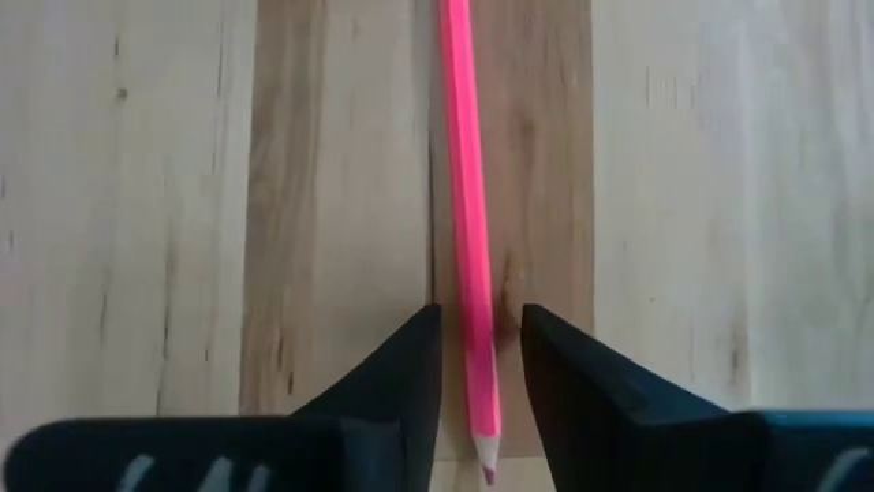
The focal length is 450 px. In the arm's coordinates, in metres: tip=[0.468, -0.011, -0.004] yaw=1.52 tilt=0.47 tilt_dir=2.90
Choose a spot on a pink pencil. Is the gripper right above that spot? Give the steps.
Pink pencil: pixel (464, 205)
Where the gripper would land: (488, 323)
Error right in the picture ~ -0.006 m
Error up in the picture ~ 0.029 m
Picture right, in the arm's axes = (cos(yaw), sin(yaw)) = (cos(1.52), sin(1.52)) = (0.051, 0.999)
Picture up, in the arm's axes = (-sin(yaw), cos(yaw)) = (-0.999, 0.051)
Move = error right * picture right + error up * picture up = -0.006 * (0.051, 0.999) + 0.029 * (-0.999, 0.051) = (-0.029, -0.005) m
Target = tip + move = (0.468, -0.011) + (-0.029, -0.005) = (0.439, -0.016) m
Distance to move = sqrt((-0.029)**2 + (-0.005)**2) = 0.029 m
Lined up (within 0.02 m)? 0.029 >= 0.02, so no
